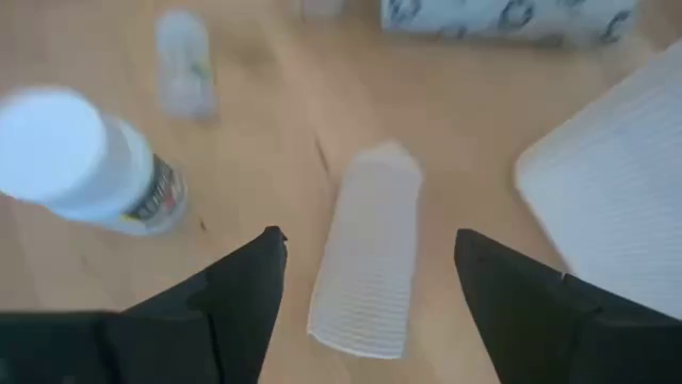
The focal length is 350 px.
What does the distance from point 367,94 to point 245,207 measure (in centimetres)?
11.6

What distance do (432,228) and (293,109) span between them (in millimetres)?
124

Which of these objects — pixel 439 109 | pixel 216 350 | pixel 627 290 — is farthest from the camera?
pixel 439 109

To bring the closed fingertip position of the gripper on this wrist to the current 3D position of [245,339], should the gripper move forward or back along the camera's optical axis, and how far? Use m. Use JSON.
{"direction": "back", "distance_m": 0.034}

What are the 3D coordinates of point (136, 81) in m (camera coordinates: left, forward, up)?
(0.137, 0.230, 0.074)

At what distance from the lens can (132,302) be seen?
0.20 metres

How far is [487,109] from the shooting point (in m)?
0.26

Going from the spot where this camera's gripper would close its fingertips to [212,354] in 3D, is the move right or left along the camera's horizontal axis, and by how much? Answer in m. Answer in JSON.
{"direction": "left", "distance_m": 0.032}

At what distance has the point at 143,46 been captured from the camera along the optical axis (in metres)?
0.24

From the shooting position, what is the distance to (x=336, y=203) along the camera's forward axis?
225mm

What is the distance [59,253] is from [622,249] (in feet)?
1.05

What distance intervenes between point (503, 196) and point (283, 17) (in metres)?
0.20

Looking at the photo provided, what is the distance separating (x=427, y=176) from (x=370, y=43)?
4.33 inches

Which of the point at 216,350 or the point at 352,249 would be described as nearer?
the point at 216,350

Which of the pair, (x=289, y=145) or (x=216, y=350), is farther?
(x=289, y=145)

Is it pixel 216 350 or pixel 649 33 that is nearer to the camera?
pixel 216 350

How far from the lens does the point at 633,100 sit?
14.7cm

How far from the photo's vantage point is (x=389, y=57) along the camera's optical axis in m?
0.26

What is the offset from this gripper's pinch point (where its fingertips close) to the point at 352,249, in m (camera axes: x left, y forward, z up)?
(0.003, 0.109, -0.018)

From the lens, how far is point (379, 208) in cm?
22.7

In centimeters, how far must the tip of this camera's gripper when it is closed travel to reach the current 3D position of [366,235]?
11.3

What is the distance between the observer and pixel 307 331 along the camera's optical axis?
203mm

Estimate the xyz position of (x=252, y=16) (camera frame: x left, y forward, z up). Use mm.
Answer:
(66, 253, 129)

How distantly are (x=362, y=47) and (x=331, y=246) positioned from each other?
0.490 feet

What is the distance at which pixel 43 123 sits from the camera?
0.408 feet

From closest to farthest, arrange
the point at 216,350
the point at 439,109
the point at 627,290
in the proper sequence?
1. the point at 216,350
2. the point at 627,290
3. the point at 439,109

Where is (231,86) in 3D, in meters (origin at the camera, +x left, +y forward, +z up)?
(0.075, 0.237, 0.072)
